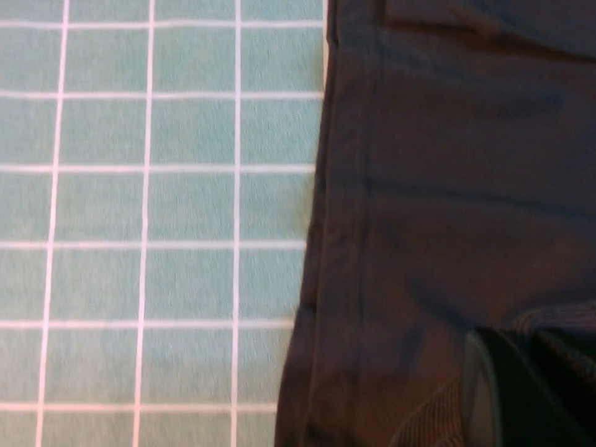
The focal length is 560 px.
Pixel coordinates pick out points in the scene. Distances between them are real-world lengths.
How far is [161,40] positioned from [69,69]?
0.05 m

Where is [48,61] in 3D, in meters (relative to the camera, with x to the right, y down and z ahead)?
(-0.136, -0.088, 0.309)

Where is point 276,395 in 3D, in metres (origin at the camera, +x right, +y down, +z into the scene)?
(-0.010, 0.084, 0.273)

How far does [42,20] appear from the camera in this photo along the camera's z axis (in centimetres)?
31.3

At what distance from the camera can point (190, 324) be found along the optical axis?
281 mm

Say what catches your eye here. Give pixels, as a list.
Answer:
- ribbed cuff (588, 317)

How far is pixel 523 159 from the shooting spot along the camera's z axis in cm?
27.6

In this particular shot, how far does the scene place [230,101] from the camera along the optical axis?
30.0cm

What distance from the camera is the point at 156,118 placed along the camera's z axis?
0.985 feet

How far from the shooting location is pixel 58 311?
0.29 meters

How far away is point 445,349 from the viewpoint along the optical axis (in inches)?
10.53

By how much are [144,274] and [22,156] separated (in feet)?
0.31

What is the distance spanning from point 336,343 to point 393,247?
0.180ft

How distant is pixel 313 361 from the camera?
0.888 feet

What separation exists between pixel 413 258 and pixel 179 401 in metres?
0.14
